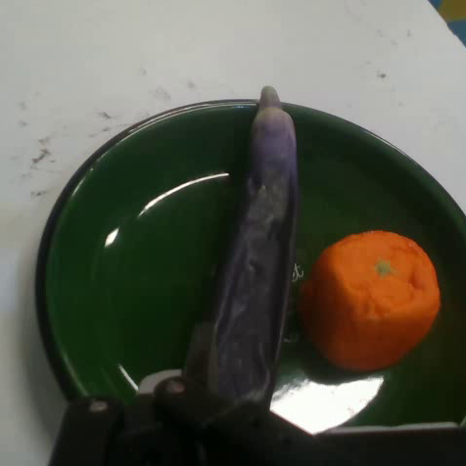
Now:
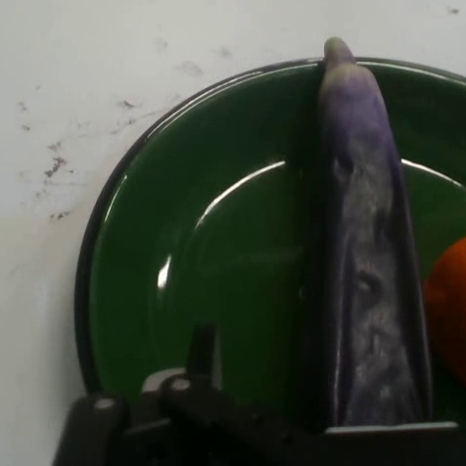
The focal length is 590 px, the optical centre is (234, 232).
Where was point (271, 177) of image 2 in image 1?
[208, 186]
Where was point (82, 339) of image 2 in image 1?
[40, 281]
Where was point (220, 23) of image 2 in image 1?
[191, 59]
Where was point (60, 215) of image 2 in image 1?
[38, 193]
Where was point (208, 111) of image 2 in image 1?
[163, 128]
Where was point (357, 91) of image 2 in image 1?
[276, 129]
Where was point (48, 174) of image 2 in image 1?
[34, 161]
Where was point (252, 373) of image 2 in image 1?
[165, 327]
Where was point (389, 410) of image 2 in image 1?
[248, 353]
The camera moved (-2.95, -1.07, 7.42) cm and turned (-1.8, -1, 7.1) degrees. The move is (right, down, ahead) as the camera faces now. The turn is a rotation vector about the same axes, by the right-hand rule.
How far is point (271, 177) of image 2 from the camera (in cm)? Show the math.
Same point in image 1: (208, 186)
Lens distortion: small
Without the rotation = (208, 186) rotated by (1.8, 1, -7.1) degrees = (212, 170)
Parallax in x = 212 - 271 = -59 px
Pixels from centre = 212 - 234 = -22 px
Depth = (focal length · move right - pixels from centre · move ahead) / parallax = (590 · (-2.95) - (-22) · 7.42) / (-59) = (-1740.5 - (-163.24)) / (-59) = -1577.26 / (-59) = 26.7 cm
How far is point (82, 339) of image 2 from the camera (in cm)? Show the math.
Same point in image 1: (40, 281)
Lens distortion: small
Without the rotation = (40, 281) rotated by (1.8, 1, -7.1) degrees = (58, 285)
Parallax in y = 285 - 339 = -54 px
Pixels from centre = 285 - 232 = 53 px
Depth = (focal length · move down - pixels from centre · move ahead) / parallax = (590 · (-1.07) - 53 · 7.42) / (-54) = (-631.3 - 393.26) / (-54) = -1024.56 / (-54) = 19.0 cm
